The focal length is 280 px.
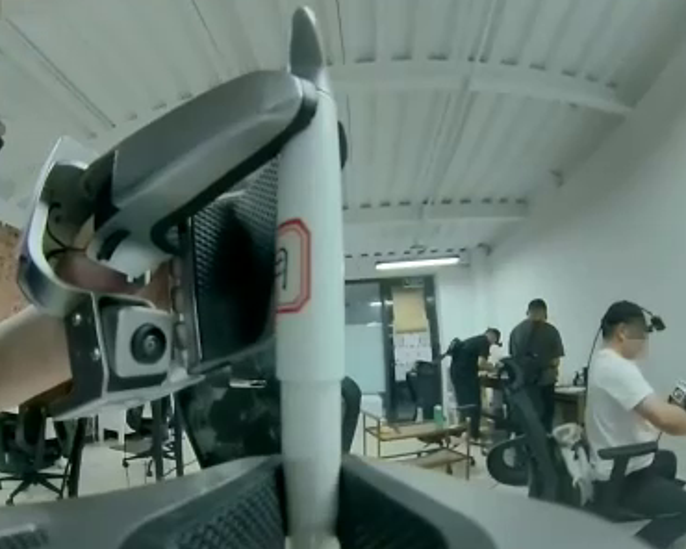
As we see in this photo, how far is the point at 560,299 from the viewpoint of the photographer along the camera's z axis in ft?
8.743

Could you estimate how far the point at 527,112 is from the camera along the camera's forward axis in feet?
6.532

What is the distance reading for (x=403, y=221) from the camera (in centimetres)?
335.0

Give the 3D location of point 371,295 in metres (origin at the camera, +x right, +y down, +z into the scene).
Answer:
(0.495, 0.360, 4.781)

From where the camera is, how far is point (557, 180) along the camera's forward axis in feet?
8.638

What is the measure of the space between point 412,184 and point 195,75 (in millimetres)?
2265

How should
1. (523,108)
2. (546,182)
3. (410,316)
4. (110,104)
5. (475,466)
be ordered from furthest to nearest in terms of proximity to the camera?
(410,316), (546,182), (475,466), (523,108), (110,104)

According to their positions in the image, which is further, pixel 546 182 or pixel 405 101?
pixel 546 182

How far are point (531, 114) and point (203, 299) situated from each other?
2.838 metres

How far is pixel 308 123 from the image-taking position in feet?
0.291

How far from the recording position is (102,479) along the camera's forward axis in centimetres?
157.6

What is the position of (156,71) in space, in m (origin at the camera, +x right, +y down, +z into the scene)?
(-1.188, -1.407, 1.441)

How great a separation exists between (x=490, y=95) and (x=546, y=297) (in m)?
2.263

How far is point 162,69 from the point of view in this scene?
144.3cm

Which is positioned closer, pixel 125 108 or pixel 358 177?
pixel 125 108

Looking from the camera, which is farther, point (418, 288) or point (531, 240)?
point (418, 288)

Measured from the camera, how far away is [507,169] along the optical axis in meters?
2.718

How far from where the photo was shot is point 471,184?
9.816ft

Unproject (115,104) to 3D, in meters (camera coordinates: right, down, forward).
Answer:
(-1.647, -1.344, 1.568)

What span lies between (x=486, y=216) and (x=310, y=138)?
3694 mm

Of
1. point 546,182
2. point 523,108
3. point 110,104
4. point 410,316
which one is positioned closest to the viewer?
point 110,104

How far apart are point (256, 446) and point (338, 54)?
210.6cm

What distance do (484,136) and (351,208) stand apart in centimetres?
165.9
